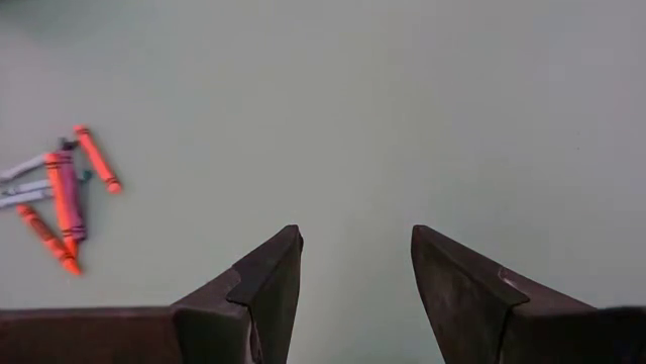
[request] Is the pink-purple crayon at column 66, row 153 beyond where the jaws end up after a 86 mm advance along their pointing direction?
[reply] Yes.
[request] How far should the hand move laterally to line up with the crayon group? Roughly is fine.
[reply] 236 mm left.
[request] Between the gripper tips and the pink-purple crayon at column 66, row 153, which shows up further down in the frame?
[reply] The gripper tips.
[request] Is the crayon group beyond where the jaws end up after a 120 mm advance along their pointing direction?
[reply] Yes.
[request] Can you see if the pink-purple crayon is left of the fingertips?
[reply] Yes.
